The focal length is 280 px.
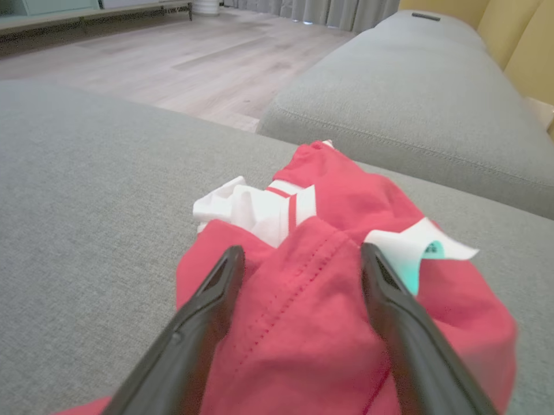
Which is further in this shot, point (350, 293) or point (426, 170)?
point (426, 170)

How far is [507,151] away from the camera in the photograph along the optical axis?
1.401 feet

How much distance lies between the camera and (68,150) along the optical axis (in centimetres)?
27.2

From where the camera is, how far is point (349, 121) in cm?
48.1

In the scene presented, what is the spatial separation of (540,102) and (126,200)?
3.065 feet

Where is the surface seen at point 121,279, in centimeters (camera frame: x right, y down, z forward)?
(-8.9, 4.1, 16.5)

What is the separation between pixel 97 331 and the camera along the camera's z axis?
5.60 inches

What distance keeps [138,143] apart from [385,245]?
27.0 centimetres

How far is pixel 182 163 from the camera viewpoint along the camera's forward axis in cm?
26.6

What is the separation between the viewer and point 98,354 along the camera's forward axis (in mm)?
134

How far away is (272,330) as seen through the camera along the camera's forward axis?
8.5 cm

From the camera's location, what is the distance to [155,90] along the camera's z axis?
1399 mm

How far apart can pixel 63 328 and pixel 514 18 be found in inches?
68.06

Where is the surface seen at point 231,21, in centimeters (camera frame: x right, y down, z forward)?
(-42.5, -176.6, 285.8)

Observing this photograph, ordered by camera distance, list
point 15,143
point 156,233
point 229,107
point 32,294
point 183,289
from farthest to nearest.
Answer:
point 229,107 > point 15,143 > point 156,233 > point 32,294 > point 183,289

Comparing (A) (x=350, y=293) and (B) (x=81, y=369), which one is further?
(B) (x=81, y=369)

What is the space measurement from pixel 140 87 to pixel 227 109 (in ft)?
1.479

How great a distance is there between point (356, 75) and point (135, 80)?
126.4 cm

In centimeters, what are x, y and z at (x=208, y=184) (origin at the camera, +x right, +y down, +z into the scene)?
(-5.7, -1.8, 24.2)

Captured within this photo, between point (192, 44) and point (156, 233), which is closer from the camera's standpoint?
point (156, 233)

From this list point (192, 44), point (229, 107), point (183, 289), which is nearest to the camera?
point (183, 289)

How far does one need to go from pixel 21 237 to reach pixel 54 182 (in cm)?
6.0

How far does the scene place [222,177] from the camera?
25.3 centimetres
